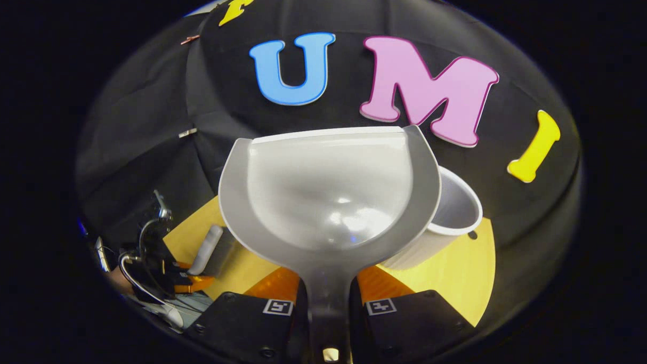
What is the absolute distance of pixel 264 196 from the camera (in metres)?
0.178

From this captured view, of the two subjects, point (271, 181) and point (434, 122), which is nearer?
point (271, 181)

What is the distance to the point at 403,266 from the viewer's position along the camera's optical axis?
34.2 cm

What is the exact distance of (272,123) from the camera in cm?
69.9

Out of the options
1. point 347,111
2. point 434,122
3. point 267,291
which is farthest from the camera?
point 347,111

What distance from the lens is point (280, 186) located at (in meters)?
0.181

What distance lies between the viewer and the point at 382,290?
0.259 feet

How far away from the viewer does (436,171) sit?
13.3cm

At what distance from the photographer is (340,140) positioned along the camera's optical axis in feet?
0.582

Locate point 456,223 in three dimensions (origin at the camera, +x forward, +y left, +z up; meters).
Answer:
(0.256, -0.267, -0.095)

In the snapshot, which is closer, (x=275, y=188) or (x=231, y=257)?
(x=275, y=188)

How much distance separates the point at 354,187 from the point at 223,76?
0.757 meters

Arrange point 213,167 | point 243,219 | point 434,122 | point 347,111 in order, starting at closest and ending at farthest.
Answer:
point 243,219 < point 434,122 < point 347,111 < point 213,167

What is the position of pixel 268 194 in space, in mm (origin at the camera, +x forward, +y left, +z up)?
(179, 60, -16)

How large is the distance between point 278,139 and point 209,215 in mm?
521

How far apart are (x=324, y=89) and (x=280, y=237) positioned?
1.667 ft

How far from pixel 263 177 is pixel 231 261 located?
39.4 centimetres

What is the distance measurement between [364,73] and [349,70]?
47 millimetres

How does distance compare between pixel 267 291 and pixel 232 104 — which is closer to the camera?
pixel 267 291

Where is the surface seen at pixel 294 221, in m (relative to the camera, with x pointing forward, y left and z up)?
(0.167, 0.030, -0.046)

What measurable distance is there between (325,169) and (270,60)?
0.562 metres

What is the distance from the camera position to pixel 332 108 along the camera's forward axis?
51.9 centimetres

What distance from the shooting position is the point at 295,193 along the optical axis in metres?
0.178
